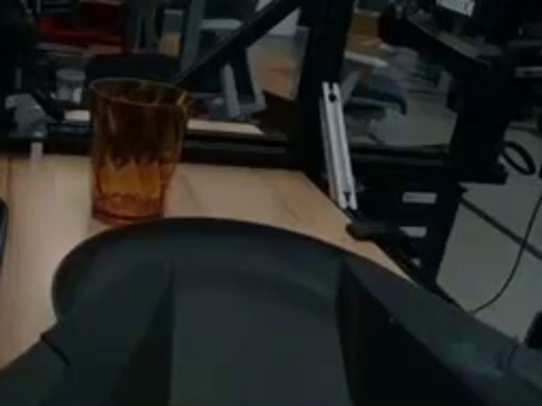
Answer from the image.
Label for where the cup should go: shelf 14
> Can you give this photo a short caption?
An amber tumbler and a dark round plate on a wooden table in a cluttered workspace.
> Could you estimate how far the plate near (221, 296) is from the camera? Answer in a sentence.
The plate near (221, 296) is at a depth of 502 mm.
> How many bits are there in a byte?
Eight bits
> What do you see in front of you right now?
I see a dark round plate close to me, with a translucent amber cup behind it on a light wooden tabletop, and black frames and equipment in the background.
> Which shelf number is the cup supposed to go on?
The cup should go on shelf 14.
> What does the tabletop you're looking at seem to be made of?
It seems to be made of light-coloured wood.
